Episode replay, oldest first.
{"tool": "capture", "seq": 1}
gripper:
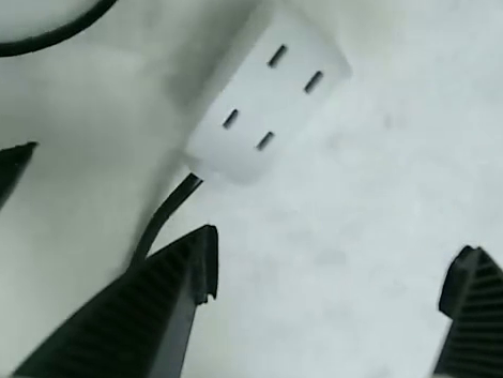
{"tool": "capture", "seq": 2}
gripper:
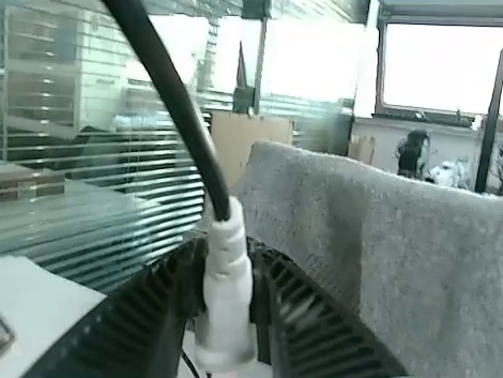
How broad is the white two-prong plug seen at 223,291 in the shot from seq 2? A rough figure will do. Probably around 1 centimeter.
